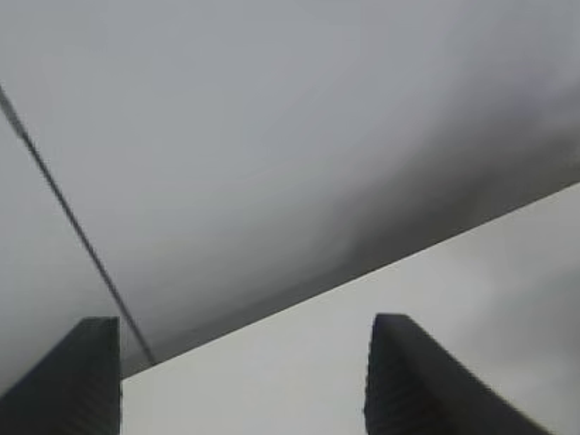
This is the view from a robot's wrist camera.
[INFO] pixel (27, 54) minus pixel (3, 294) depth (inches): -4.1
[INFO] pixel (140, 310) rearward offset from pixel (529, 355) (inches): 3.2
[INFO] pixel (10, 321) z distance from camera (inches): 18.1
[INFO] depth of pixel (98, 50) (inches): 13.8
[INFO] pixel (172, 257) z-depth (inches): 19.0
